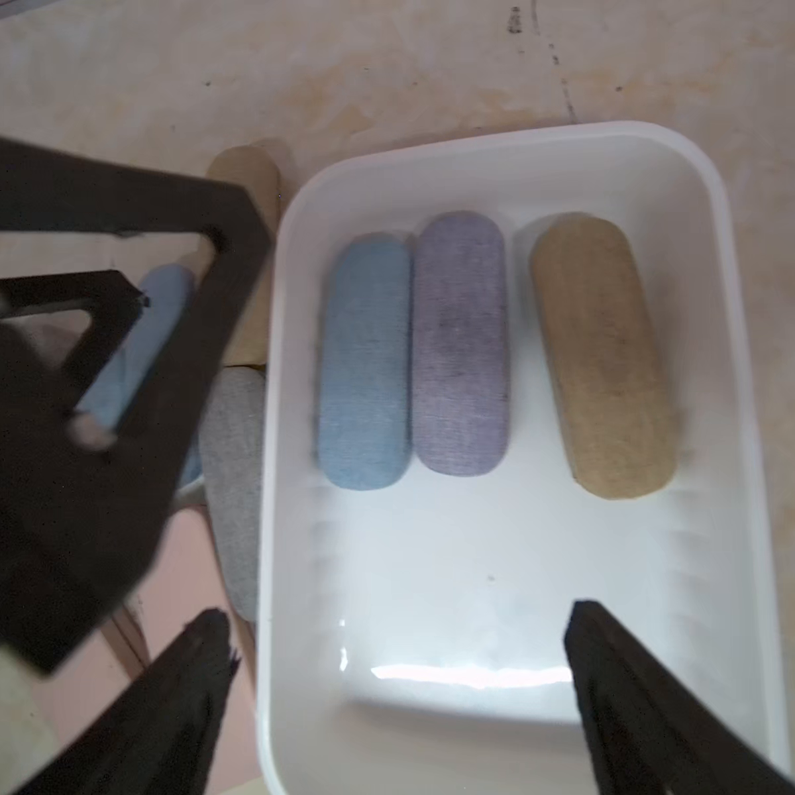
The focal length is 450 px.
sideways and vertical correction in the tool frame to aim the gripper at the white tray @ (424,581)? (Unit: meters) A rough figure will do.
right by 0.02 m; down by 0.15 m
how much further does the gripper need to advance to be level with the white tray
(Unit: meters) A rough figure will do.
0.15 m
